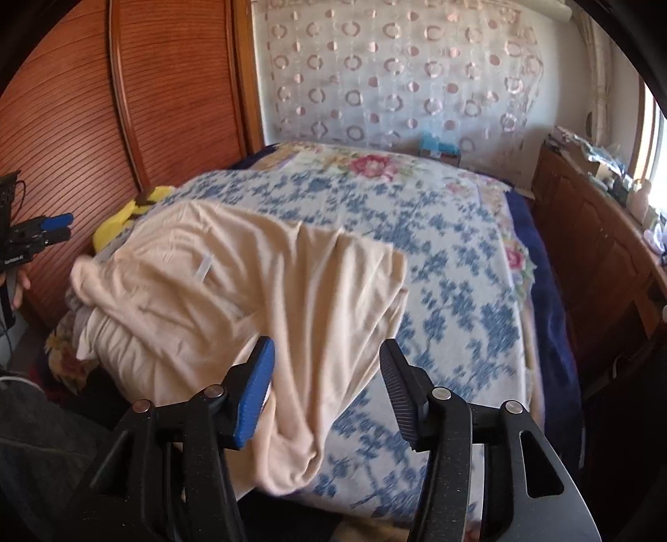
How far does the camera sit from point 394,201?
1.318ft

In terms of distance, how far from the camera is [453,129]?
156.0cm

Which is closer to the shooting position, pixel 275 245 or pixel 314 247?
pixel 314 247

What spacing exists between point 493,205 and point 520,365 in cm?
101.5

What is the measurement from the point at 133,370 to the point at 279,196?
35.7 centimetres

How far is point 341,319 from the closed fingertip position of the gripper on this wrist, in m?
0.087

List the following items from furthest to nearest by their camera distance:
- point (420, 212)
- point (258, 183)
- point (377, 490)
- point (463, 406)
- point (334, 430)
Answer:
point (258, 183) → point (420, 212) → point (334, 430) → point (377, 490) → point (463, 406)

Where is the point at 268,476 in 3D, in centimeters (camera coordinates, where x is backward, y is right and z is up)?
(-13.2, -3.8, -13.5)

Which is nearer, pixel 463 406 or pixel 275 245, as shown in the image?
pixel 463 406

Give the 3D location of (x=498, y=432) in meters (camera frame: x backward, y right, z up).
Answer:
(-0.054, 0.053, -0.048)

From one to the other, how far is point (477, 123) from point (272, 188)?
1852 mm

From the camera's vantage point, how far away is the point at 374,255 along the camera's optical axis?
25.8 centimetres

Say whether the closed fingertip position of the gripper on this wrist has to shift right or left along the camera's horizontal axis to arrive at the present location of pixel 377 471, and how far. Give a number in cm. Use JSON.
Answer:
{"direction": "right", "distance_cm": 3.6}

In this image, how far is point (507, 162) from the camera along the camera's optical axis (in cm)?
149.4

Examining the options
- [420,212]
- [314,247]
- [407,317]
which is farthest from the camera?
[420,212]

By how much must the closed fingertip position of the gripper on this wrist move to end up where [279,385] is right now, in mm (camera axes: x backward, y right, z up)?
(-52, -36, -46)

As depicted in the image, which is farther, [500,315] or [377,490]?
[500,315]

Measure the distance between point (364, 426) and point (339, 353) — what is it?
0.204ft

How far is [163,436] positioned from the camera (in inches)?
2.27

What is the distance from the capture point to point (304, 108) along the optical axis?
1.877 m

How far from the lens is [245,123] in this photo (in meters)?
1.240

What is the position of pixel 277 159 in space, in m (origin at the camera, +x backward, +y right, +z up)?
(-1.207, -0.246, 0.593)

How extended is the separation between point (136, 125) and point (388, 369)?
3.698 feet

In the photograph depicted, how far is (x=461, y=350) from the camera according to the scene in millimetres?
207

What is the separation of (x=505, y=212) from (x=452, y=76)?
1246 millimetres

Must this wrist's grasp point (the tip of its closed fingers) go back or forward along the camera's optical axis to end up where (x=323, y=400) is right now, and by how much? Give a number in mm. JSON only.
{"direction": "forward", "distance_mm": 45}

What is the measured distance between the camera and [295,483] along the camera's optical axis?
0.134m
